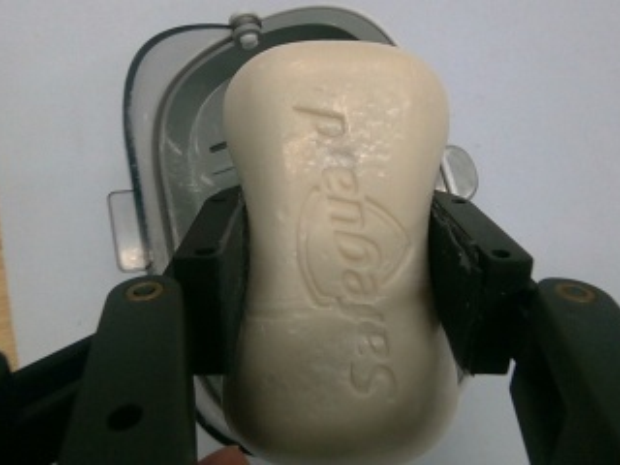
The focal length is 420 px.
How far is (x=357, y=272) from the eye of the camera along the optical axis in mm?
83

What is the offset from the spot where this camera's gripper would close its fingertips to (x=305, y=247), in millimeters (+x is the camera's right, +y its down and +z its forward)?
(-5, 7, -24)

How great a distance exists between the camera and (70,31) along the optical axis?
0.576ft

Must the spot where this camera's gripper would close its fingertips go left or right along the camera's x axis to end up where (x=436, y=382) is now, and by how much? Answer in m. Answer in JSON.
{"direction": "right", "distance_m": 0.022}

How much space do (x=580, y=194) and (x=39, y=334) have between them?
21.5 centimetres

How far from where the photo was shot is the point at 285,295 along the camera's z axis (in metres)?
0.083

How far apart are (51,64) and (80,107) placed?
24 mm

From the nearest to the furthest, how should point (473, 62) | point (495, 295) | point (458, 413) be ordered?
1. point (495, 295)
2. point (458, 413)
3. point (473, 62)

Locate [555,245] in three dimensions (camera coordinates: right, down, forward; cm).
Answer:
(9.6, 0.5, 16.4)

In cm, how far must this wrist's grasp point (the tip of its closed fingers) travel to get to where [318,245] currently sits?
2.6

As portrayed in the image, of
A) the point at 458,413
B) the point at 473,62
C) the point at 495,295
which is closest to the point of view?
the point at 495,295

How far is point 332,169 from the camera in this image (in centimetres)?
8.4

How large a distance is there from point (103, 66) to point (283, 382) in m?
0.156

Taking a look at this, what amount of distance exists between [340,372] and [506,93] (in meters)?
0.146

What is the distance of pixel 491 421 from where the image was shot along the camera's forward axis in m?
0.154

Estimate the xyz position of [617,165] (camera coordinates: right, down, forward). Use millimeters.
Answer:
(124, -27, 169)

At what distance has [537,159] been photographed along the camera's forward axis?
0.555 ft

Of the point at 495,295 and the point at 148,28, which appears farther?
the point at 148,28

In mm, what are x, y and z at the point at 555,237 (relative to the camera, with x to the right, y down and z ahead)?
(96, 2, 164)

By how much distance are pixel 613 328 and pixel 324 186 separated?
5.3 cm

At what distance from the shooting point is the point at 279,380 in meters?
0.082

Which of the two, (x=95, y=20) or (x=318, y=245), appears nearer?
(x=318, y=245)

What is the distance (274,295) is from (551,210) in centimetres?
13.3

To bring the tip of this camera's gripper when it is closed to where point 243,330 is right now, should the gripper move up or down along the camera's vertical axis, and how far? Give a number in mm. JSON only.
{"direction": "down", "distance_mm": 25}

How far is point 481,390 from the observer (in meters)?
0.156

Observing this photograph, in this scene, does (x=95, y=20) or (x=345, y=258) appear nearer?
(x=345, y=258)

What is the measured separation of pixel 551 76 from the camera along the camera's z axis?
0.573 feet
